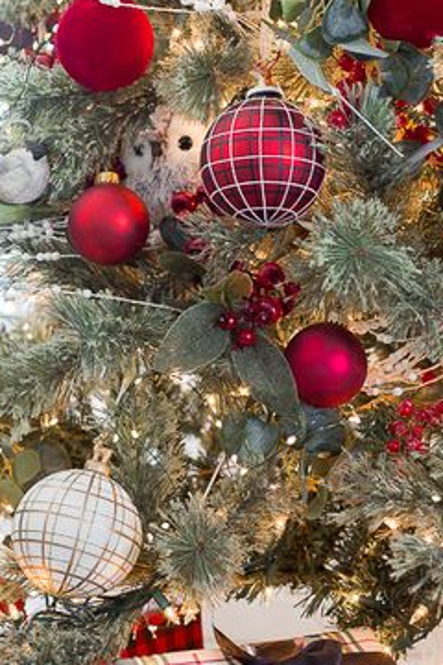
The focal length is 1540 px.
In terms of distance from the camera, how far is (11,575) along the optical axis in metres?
1.32

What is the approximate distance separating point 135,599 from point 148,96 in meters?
0.46

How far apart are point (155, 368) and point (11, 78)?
0.35 meters

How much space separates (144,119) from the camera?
1.42 m

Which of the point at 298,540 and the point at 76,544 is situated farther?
the point at 298,540

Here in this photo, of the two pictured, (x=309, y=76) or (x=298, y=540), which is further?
(x=298, y=540)

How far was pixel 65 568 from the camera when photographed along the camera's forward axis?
1.25 metres

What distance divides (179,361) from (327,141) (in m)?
0.22

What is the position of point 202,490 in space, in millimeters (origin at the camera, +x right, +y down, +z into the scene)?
(-17, 143, 1389)

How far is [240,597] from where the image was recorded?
1.51 meters

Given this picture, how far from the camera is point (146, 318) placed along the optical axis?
1.31m

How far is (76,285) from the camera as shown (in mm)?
1384

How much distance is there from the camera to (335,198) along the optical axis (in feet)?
4.16

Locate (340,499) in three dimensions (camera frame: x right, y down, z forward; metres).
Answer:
(0.10, 0.15, 1.34)

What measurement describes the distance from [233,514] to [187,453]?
166mm

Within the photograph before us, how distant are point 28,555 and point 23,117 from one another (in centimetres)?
41

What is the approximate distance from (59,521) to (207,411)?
0.24 metres

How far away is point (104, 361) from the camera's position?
4.21 ft

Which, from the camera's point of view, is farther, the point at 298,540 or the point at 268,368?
the point at 298,540

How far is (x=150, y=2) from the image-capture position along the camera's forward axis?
1.41 meters

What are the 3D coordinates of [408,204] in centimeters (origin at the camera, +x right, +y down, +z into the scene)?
(16, -11, 129)
